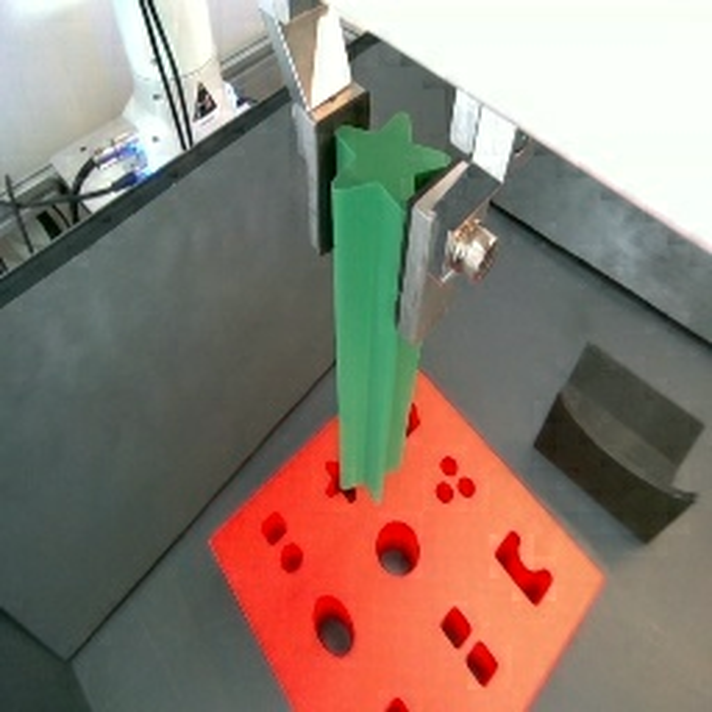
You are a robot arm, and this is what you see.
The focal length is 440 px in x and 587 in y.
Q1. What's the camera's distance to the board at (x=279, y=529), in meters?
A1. approx. 0.386 m

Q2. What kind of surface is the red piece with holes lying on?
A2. It is lying on a flat grey surface with grey walls around it.

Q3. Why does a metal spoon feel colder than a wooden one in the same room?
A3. Metal conducts heat away from your hand faster than wood does.

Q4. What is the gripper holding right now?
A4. A long green star-shaped peg

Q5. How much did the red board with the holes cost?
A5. I can't tell its price from the photo.

